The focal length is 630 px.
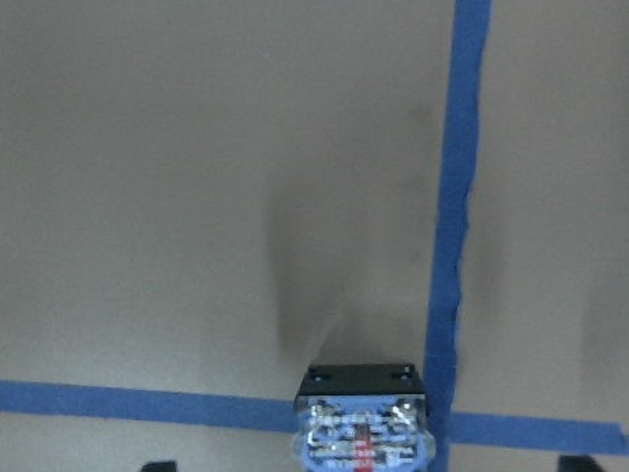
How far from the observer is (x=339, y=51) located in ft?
0.58

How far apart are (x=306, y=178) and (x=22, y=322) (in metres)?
0.10

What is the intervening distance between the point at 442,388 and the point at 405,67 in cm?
9.3

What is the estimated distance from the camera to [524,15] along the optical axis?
174 millimetres

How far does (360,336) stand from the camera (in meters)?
0.19

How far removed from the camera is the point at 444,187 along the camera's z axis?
0.18 m

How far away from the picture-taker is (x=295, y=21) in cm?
17.8

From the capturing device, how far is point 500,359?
0.605 ft

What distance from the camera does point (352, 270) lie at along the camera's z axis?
184 mm

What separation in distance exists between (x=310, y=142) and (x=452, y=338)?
0.231 feet

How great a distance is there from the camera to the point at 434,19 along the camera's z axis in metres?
0.17

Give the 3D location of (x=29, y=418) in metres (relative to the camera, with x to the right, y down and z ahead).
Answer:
(-0.089, 0.057, 0.196)

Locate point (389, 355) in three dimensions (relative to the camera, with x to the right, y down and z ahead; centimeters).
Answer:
(2.2, 3.5, 18.6)

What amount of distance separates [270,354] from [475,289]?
63 mm

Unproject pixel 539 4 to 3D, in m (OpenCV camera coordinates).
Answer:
(0.061, -0.063, 0.173)

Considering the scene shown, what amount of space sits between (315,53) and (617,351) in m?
0.12

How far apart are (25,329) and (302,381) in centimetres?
8.6

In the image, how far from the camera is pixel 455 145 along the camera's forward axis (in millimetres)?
179
